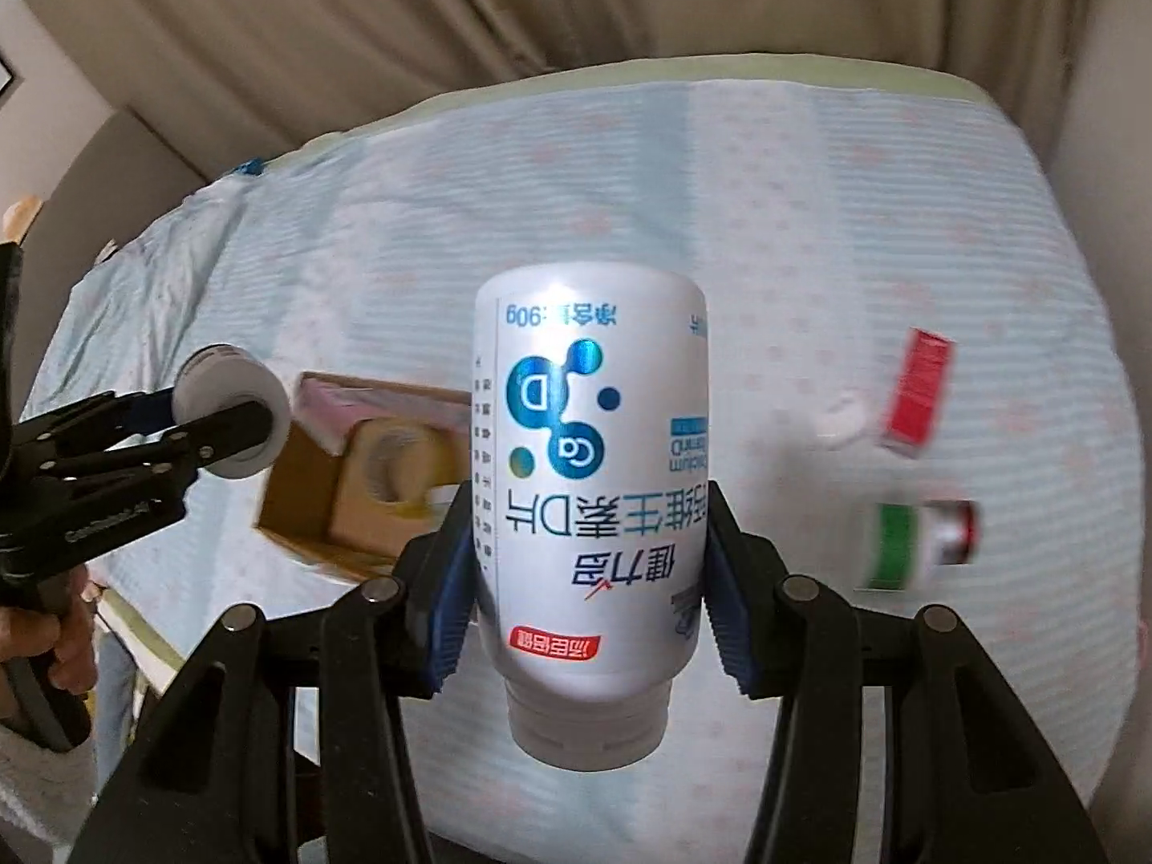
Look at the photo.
the box at pixel column 301, row 514 is the destination; in depth from the camera, the white calcium tablet bottle at pixel column 590, row 358 goes farther
The side of the image the box at pixel column 301, row 514 must move toward to reach the white calcium tablet bottle at pixel column 590, row 358 is the right.
Vertical direction in the photo, the white calcium tablet bottle at pixel column 590, row 358 to the box at pixel column 301, row 514: down.
